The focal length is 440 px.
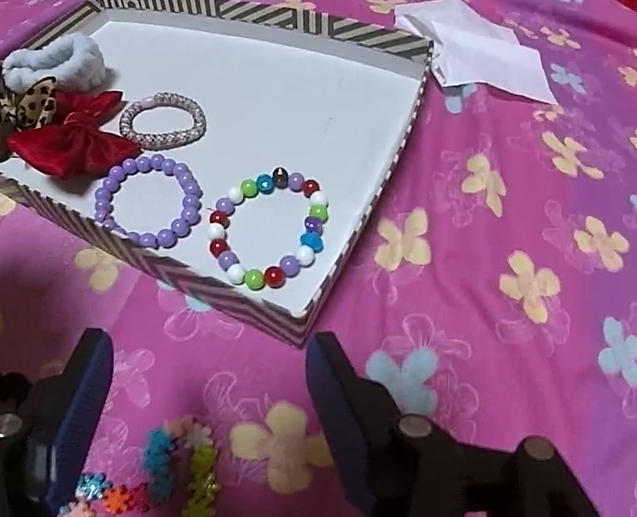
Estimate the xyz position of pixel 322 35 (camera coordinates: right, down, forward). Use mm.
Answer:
(10, -168, 307)

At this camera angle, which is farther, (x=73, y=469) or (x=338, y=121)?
(x=338, y=121)

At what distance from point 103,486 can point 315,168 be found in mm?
201

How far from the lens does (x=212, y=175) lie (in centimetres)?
25.1

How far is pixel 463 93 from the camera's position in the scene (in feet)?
0.960

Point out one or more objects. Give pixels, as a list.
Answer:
- flower-bead bracelet (153, 497)
- bed (586, 310)

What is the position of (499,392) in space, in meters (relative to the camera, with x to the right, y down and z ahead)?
(0.087, 0.062, 0.187)

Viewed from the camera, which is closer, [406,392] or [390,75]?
[406,392]

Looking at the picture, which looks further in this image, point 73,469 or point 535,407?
point 535,407

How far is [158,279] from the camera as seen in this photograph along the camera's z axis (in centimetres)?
21.4

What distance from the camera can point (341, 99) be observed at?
11.46 inches

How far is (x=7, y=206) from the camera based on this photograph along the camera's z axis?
0.238 meters

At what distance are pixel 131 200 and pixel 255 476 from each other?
168 mm

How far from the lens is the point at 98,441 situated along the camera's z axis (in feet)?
0.550

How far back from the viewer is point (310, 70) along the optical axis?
30.9 centimetres

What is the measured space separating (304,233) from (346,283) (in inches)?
1.30

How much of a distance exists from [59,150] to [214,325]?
144 mm

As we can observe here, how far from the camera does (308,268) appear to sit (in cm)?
21.9
